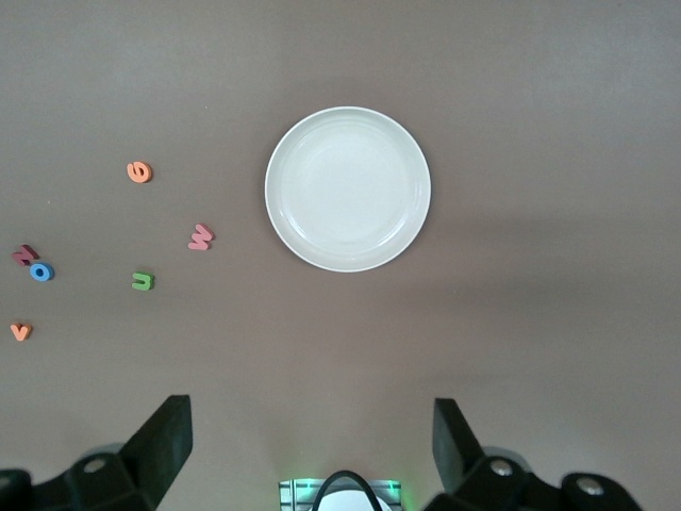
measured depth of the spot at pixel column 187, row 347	0.587 metres
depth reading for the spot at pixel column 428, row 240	0.537 metres
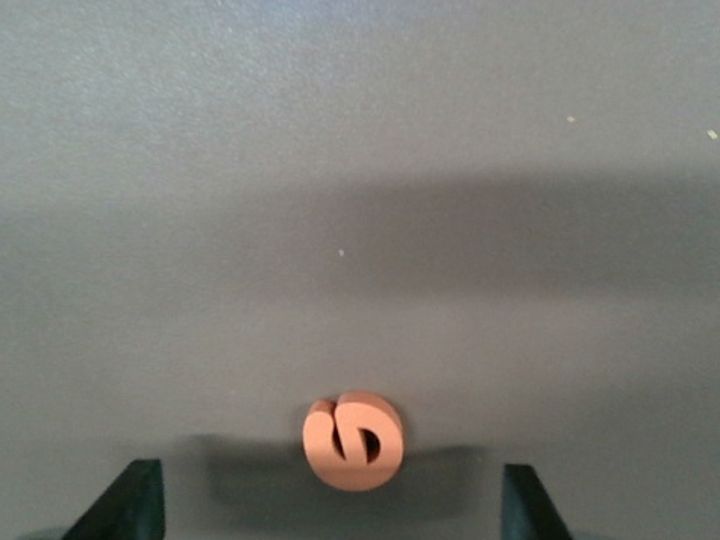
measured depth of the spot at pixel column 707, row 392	0.149 metres
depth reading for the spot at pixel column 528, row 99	0.137 metres
